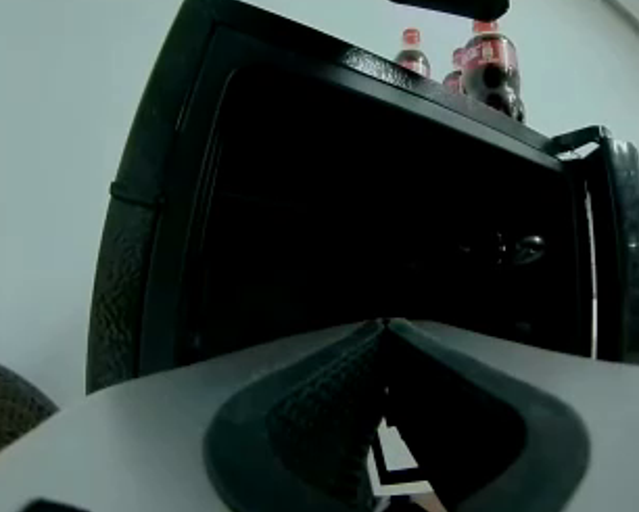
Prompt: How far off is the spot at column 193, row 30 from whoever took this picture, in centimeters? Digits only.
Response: 12

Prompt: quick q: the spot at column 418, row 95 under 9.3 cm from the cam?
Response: No.

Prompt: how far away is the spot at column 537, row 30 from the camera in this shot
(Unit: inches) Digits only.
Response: 36

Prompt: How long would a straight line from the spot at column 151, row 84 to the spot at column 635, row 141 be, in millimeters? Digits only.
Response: 2075

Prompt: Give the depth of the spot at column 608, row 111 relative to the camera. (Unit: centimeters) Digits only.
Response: 104

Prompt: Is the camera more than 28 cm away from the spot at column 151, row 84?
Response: No.

